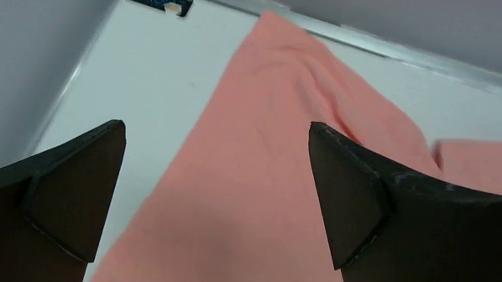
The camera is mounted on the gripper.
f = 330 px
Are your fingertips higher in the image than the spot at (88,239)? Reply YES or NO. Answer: YES
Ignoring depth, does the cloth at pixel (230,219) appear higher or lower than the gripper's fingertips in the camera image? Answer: lower
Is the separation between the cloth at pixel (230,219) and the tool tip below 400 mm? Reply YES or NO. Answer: YES
